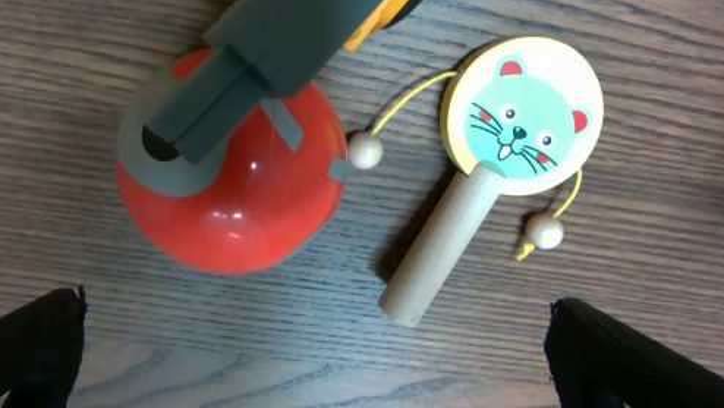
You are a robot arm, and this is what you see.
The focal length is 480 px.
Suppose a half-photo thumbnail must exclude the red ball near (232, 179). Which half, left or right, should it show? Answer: right
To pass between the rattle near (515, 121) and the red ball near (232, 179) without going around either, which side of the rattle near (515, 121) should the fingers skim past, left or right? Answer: left
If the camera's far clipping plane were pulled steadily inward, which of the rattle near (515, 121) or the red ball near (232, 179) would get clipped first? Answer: the rattle
